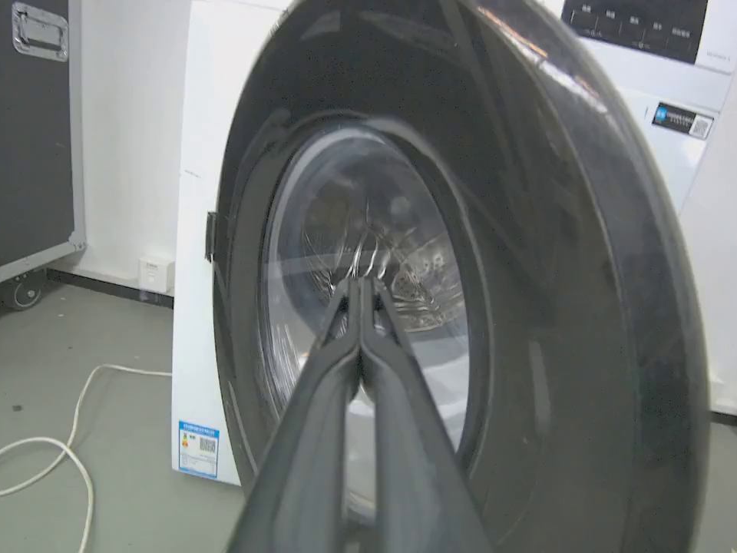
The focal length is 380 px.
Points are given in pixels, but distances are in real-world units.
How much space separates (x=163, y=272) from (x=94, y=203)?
0.913 feet

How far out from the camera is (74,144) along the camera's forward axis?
0.98 meters

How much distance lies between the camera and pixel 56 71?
87.1cm

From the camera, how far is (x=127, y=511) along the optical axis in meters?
0.59

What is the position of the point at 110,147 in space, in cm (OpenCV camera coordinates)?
(-71.3, -35.7, 100.8)

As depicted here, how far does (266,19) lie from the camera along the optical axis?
39.7 centimetres

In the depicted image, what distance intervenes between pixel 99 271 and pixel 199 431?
83.2cm

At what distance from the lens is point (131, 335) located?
100.5 centimetres

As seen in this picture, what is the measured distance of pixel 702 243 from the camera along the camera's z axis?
943mm

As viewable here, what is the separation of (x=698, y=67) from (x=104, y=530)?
98.0 centimetres

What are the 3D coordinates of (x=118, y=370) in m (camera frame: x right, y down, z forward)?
(-0.588, 0.221, 0.872)

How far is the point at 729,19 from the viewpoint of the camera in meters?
0.35

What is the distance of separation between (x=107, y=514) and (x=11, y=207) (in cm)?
74.7

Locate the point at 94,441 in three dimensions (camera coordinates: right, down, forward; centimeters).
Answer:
(-51.4, 30.9, 69.1)

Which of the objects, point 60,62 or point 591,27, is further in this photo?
point 60,62

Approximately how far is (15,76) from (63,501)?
87.8 centimetres

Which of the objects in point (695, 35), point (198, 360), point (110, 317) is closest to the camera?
point (695, 35)

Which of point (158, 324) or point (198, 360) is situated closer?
point (198, 360)

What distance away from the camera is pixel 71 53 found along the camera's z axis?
893 millimetres

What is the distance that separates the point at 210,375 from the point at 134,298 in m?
0.79

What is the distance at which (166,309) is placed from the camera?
114.9cm

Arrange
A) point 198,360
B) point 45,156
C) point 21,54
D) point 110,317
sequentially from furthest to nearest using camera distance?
point 110,317
point 45,156
point 21,54
point 198,360

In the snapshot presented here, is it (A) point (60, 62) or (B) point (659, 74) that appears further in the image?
(A) point (60, 62)
